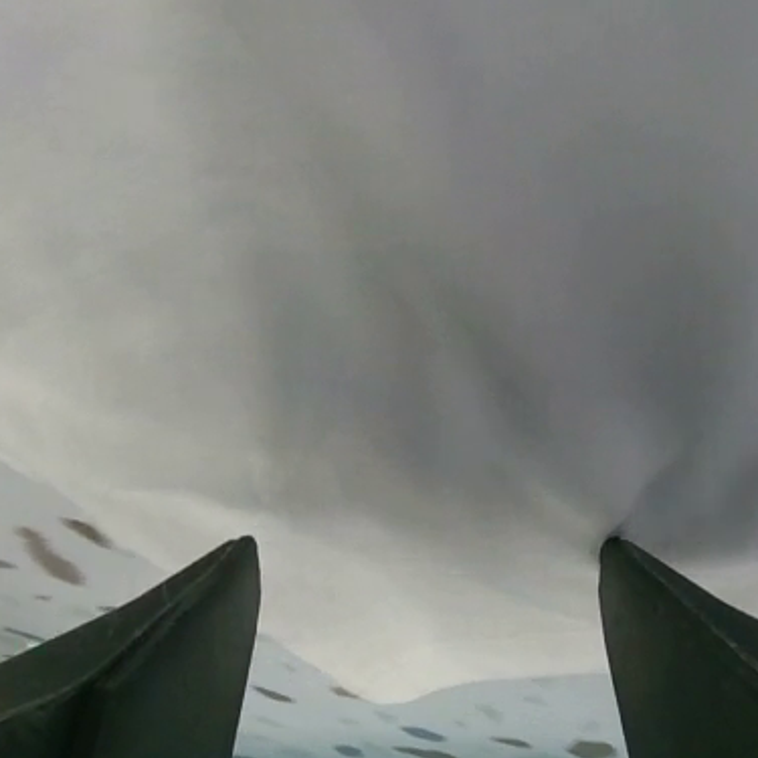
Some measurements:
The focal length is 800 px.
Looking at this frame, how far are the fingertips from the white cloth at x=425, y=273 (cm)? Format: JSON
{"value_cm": 6.3}
